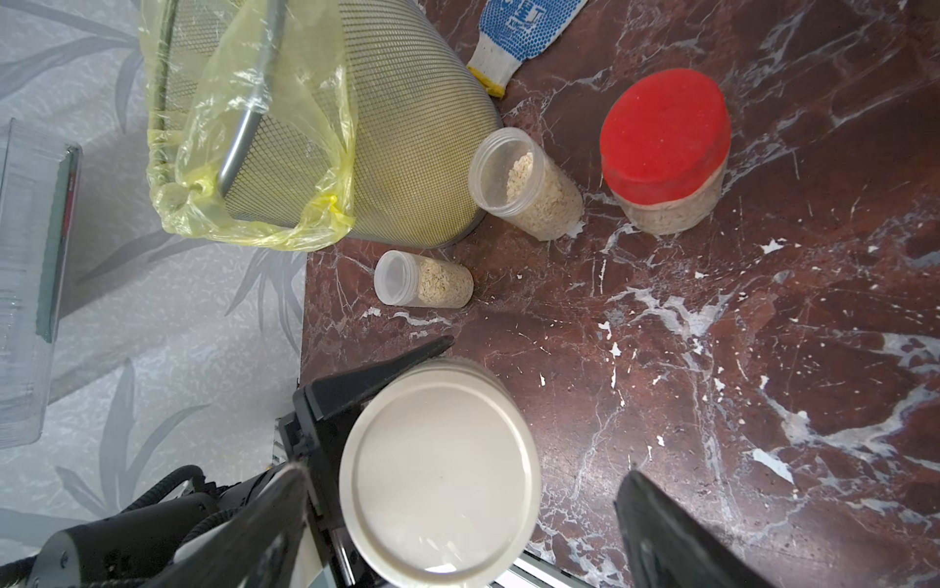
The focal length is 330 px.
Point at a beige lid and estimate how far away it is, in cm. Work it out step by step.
Location: (438, 470)
Endpoints: (340, 473), (539, 473)
Apparent size = 539 - 340 = 199 px
Real size ~ 7.9 cm
Distance = focal length * real size / apparent size = 330 * 7.9 / 199 = 13.1 cm
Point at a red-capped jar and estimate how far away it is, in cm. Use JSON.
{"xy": [667, 125], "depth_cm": 19.5}
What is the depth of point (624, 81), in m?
0.333
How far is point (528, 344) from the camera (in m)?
0.382
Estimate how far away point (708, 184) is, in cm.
21.0
